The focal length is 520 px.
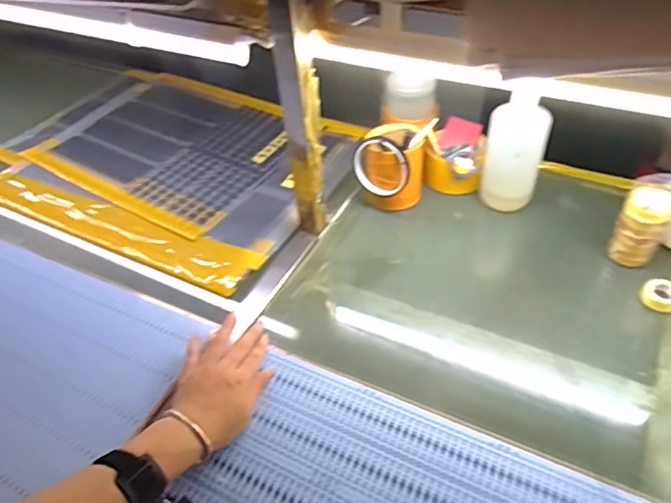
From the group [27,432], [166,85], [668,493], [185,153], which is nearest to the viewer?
[668,493]

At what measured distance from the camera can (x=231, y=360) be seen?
560 mm

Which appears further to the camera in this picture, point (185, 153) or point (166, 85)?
point (166, 85)

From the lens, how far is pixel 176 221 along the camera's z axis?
763 mm

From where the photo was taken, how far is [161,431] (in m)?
0.46

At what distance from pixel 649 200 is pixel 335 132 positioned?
49.9cm

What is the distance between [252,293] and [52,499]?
1.116ft

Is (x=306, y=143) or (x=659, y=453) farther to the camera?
(x=306, y=143)

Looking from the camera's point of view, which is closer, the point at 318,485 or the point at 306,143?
the point at 318,485

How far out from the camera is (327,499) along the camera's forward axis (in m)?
0.49

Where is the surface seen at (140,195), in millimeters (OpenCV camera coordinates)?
(-309, -89, 806)

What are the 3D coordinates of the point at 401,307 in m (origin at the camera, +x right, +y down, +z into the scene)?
(0.081, 0.070, 0.649)

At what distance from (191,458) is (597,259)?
57.9 cm

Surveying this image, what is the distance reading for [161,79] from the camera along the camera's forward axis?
41.20 inches

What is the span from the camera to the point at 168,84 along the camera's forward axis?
1.04m

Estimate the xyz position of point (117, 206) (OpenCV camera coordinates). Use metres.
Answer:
(-0.337, -0.069, 0.787)

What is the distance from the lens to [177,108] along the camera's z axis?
97.8cm

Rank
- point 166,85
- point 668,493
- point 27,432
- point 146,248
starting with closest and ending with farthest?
point 668,493 < point 27,432 < point 146,248 < point 166,85

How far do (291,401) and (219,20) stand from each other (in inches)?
16.64

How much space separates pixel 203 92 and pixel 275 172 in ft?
1.00

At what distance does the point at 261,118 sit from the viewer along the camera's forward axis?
3.132 ft

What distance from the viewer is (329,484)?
19.70 inches

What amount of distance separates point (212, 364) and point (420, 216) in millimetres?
383
